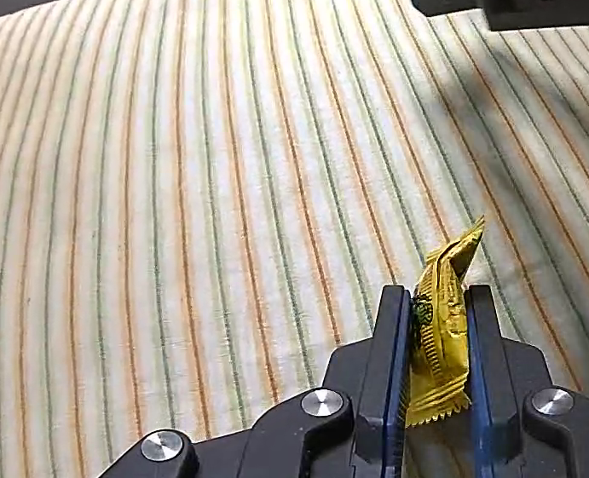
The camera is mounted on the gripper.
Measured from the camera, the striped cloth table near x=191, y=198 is 0.164 meters away.
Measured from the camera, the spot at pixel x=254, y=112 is 0.182 meters away.
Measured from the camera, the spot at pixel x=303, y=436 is 0.076 meters away.
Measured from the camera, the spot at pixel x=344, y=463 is 0.075 meters away.
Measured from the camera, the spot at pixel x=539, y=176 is 0.157 meters away.
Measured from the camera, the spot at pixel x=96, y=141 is 0.180 meters away.
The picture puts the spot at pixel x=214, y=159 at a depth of 0.171 meters.
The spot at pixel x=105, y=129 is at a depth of 0.182 meters.
